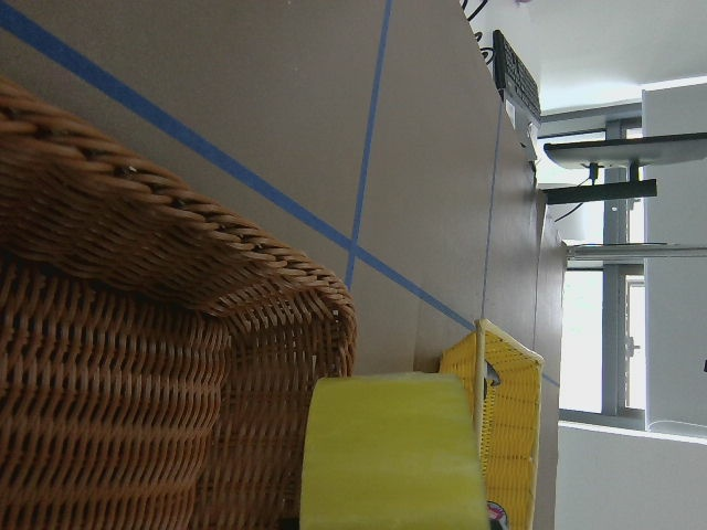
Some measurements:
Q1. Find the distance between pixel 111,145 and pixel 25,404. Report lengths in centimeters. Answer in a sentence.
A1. A string stretched from pixel 111,145 to pixel 25,404 would measure 10.8 centimetres.

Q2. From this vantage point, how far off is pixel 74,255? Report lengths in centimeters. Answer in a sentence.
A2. The picture puts pixel 74,255 at a depth of 20.4 centimetres.

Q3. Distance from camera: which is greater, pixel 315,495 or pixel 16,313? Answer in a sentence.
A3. Given pixel 315,495 and pixel 16,313, the farther one from the lens is pixel 16,313.

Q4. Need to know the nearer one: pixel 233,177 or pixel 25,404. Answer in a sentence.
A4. Comparing how far pixel 233,177 and pixel 25,404 are from the camera, the nearer is pixel 25,404.

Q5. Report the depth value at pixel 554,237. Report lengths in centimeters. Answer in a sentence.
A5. Relative to the camera, pixel 554,237 sits at a depth of 133.0 centimetres.

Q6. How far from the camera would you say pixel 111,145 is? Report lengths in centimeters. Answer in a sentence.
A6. The z-distance from the camera to pixel 111,145 is 16.4 centimetres.

